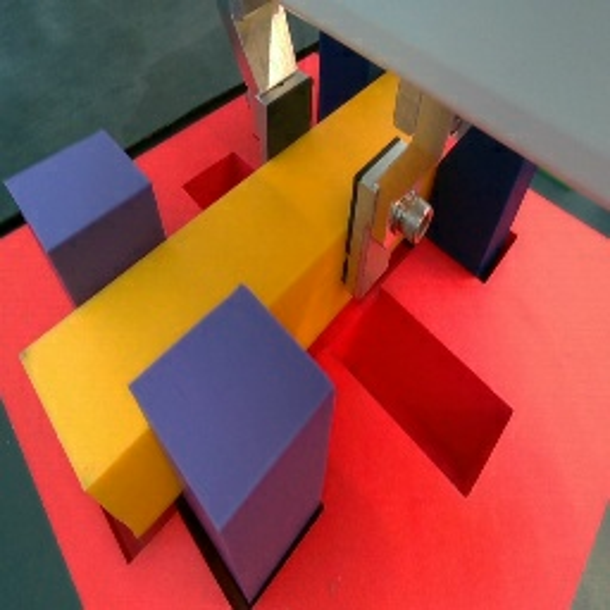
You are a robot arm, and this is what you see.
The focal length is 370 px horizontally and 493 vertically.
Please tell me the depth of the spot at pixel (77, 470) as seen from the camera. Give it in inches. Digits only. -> 3.2
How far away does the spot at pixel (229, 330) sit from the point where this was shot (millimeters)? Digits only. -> 81
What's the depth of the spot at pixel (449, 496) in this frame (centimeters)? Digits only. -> 12.0
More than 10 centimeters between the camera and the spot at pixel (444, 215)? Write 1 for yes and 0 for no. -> 1
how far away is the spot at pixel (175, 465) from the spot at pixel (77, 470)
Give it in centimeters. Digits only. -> 2.7
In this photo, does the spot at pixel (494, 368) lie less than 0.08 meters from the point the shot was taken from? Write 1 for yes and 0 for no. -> 0
